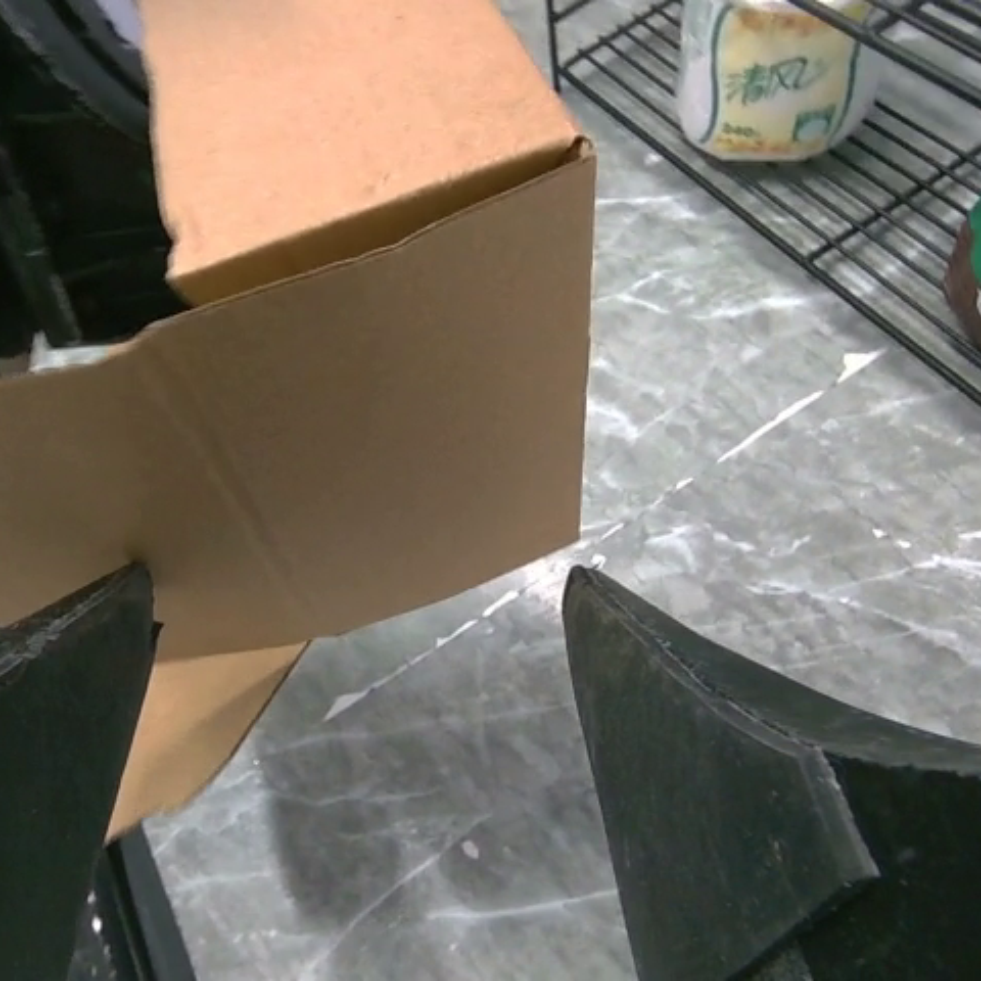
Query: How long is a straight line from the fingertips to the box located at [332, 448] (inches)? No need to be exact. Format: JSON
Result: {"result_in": 1}
